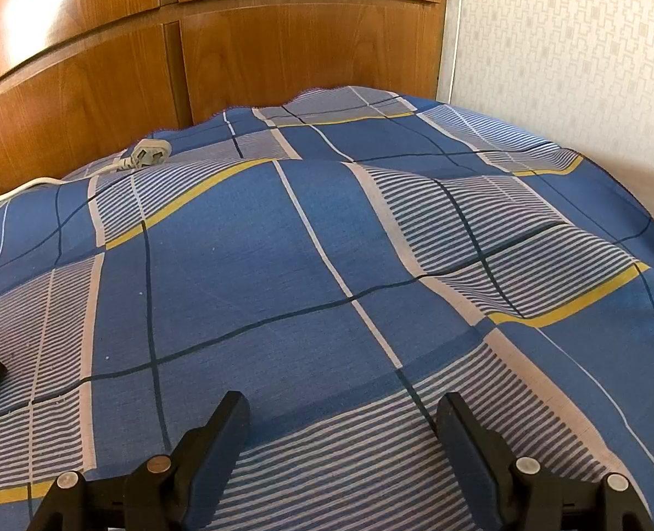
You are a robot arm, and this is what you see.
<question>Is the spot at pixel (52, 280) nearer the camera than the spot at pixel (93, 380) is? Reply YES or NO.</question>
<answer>NO</answer>
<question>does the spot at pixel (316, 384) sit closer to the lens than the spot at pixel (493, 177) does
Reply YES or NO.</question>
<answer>YES</answer>
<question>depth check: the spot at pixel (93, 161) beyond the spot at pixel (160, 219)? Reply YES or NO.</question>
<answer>YES</answer>
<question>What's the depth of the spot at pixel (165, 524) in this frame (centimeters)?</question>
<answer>About 4.6 cm.</answer>
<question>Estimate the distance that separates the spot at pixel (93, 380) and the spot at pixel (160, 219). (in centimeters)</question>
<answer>I get 11.2 cm.</answer>
